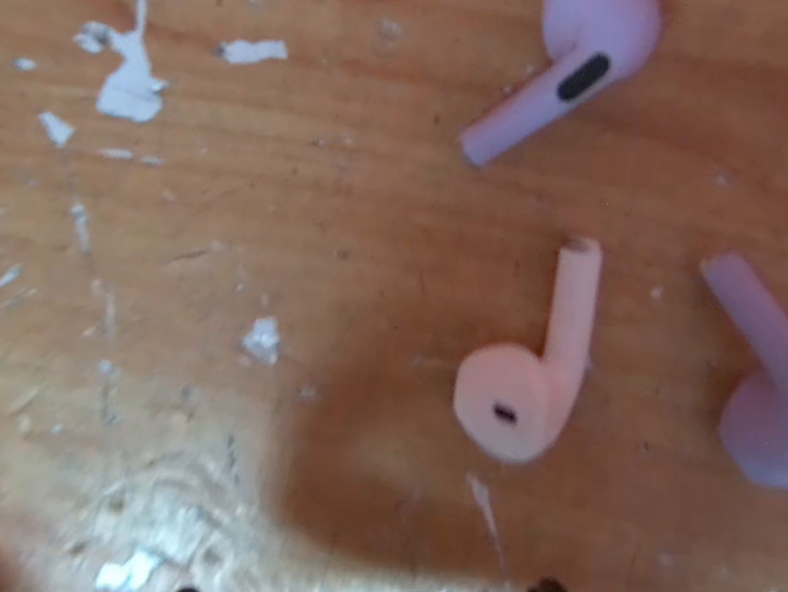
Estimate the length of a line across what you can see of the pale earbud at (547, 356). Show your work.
Physical span ≈ 2.7 cm
Edge pixels: (474, 440), (596, 301)
Span in pixels = sqrt((596 - 474)^2 + (440 - 301)^2) = 185 px
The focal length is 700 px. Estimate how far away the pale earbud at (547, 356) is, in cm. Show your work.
Distance = focal length * physical span / span in pixels = 700 * 2.7 / 185 = 10.2 cm
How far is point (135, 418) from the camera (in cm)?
11.6
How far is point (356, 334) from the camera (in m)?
0.113
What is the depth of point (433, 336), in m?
0.112
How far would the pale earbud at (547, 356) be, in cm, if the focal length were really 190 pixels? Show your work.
Distance = focal length * physical span / span in pixels = 190 * 2.7 / 185 = 2.8 cm
